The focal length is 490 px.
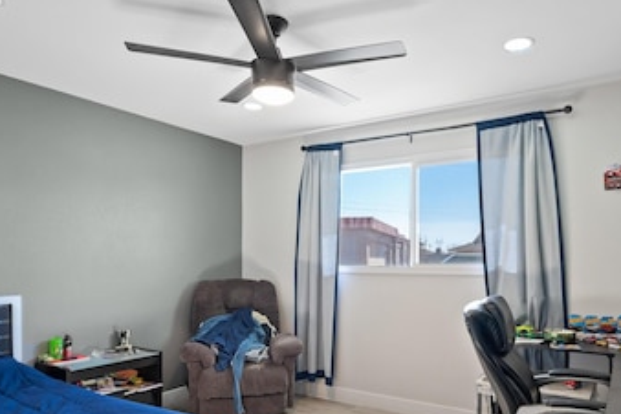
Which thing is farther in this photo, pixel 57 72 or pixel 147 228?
pixel 147 228

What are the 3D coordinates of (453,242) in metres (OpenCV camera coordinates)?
(1.16, 0.30, 3.86)

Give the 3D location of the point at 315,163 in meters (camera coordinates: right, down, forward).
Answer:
(0.07, -0.37, 4.56)

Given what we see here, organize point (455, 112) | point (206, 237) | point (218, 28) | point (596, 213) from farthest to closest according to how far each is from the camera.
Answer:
point (206, 237) > point (455, 112) > point (596, 213) > point (218, 28)

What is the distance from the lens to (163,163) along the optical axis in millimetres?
4448

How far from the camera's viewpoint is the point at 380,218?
430 centimetres

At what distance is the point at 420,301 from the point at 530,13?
2251 millimetres

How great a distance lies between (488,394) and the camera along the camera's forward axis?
10.3ft

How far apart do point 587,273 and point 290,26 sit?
246 cm

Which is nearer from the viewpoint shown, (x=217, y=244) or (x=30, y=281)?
(x=30, y=281)

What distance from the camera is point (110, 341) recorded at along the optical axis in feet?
12.8

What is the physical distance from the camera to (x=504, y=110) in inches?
144

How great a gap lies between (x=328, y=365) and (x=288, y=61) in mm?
2797

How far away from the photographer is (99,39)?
114 inches

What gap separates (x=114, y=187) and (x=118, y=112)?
1.95ft

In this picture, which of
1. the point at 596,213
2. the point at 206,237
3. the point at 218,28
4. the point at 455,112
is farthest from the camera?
the point at 206,237

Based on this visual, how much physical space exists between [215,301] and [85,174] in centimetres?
147

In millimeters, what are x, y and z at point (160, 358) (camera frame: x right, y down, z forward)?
(-1128, 1170, 3791)

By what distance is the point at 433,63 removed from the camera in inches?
120

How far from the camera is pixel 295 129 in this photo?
4594 millimetres

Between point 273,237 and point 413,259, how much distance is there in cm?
148

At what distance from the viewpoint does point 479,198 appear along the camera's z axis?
3694 mm

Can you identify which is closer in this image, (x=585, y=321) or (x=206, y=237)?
(x=585, y=321)
